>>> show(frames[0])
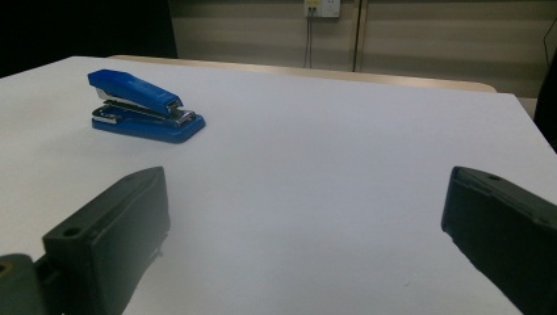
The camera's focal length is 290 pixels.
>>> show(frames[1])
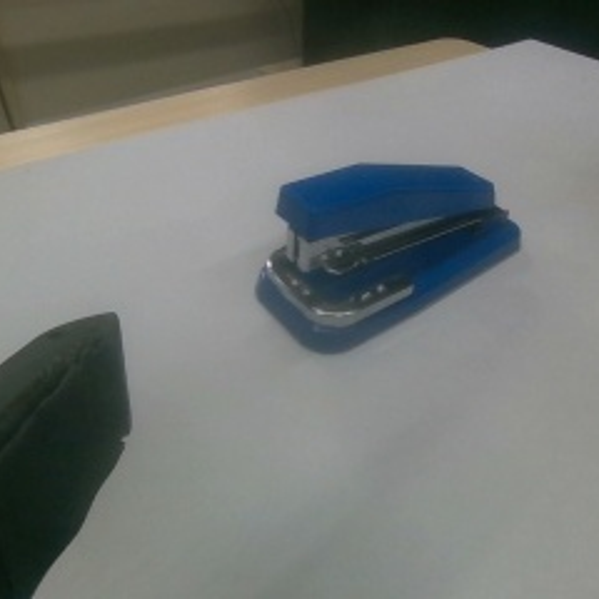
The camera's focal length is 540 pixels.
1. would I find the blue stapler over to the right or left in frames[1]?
Right.
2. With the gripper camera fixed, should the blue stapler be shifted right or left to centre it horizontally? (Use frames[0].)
Right.
